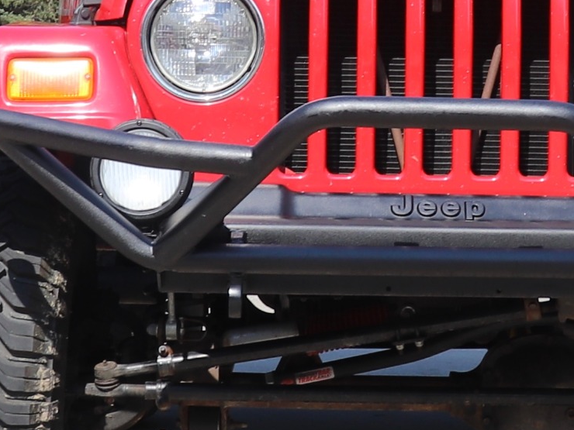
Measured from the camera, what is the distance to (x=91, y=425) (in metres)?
3.85

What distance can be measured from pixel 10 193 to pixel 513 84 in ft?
3.60

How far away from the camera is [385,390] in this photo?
3.62 meters

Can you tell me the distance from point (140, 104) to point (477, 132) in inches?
27.2

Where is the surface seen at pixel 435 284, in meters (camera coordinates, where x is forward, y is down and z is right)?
(3.31, 0.14, 0.29)

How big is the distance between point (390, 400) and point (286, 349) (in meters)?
0.24

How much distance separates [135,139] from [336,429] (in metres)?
2.78

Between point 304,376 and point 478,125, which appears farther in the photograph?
point 304,376

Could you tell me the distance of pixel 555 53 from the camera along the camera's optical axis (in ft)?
11.3

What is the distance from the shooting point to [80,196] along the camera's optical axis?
3237mm

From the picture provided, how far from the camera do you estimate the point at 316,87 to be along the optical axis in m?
3.46

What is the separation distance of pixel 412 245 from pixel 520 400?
21.5 inches

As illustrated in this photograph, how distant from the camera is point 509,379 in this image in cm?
385

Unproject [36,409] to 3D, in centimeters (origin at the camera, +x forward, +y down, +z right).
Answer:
(355, 40, -51)

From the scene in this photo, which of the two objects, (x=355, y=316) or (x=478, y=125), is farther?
(x=355, y=316)

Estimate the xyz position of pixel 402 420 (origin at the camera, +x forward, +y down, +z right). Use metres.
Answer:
(5.95, 0.72, 0.40)

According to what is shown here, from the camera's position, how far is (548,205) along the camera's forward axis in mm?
3414

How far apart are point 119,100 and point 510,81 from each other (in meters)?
0.79

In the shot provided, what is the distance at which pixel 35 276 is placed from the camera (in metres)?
3.59

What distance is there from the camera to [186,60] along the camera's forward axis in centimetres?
351
